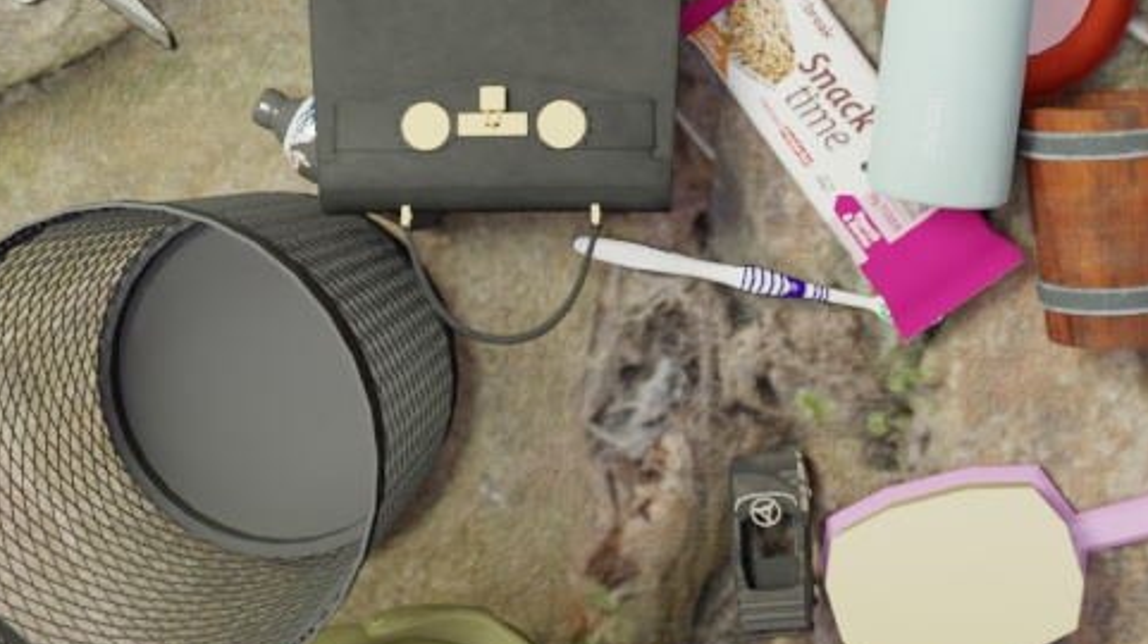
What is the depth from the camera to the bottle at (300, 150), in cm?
110.8
